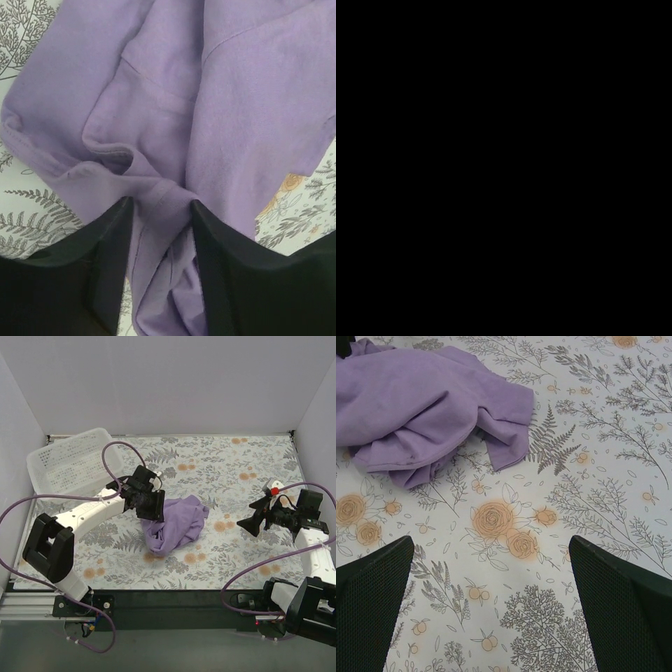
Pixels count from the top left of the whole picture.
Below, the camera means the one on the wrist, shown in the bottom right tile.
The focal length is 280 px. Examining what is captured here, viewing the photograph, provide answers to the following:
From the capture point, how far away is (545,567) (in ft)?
0.892

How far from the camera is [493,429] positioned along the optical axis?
30.3 centimetres

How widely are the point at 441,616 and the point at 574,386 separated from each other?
31.1 cm

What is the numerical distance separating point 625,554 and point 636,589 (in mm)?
206

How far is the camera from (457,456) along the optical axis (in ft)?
1.075

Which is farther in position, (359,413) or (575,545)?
(359,413)

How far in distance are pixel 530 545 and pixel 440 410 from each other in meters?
0.158

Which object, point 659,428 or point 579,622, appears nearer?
point 579,622

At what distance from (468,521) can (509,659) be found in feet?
0.457

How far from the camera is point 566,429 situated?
32.8 cm

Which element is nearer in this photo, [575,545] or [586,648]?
[575,545]

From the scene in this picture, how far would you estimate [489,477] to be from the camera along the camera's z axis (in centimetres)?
31.4

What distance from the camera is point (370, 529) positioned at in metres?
0.303

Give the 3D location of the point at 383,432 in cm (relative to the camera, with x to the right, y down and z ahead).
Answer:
(-12.1, -7.2, 27.0)

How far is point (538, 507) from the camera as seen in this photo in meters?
0.295

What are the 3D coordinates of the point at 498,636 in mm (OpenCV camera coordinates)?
(-6, 122, 253)

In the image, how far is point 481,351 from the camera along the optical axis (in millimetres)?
388
